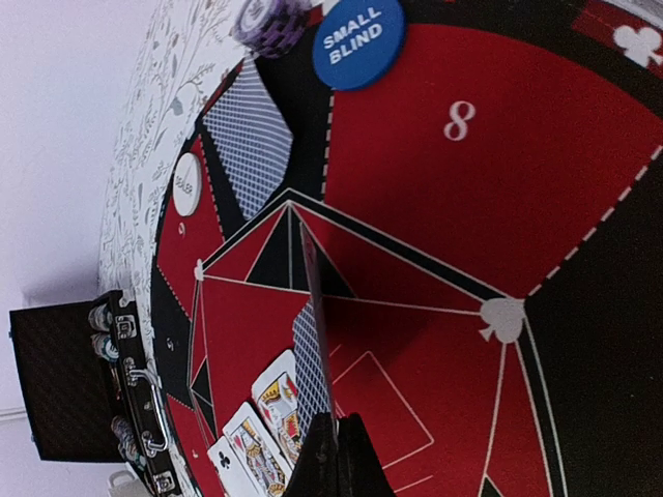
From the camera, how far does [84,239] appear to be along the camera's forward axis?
544 millimetres

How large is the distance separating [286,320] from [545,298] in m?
0.119

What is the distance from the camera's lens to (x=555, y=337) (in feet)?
0.284

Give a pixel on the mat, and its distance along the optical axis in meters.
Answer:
(435,206), 0.113 meters

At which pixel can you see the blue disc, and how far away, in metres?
(358, 42), 0.126 metres

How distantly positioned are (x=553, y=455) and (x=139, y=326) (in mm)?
430

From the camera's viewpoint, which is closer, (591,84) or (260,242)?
(591,84)

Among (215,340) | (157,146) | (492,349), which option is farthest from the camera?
(157,146)

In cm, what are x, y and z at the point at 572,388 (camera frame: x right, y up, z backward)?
(7.0, -4.2, -8.2)

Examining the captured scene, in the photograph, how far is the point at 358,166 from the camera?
13.5cm

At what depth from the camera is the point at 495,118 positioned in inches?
3.79

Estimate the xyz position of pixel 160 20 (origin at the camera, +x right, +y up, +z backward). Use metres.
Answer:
(-0.214, 0.280, -0.338)

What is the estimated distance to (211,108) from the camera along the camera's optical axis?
0.205 m

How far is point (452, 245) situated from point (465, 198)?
16 mm

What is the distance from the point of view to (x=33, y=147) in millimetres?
380

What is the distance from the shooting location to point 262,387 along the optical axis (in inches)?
6.99

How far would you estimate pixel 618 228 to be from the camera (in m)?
0.073

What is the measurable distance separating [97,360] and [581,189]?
664mm

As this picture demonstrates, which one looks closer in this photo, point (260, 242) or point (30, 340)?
point (260, 242)
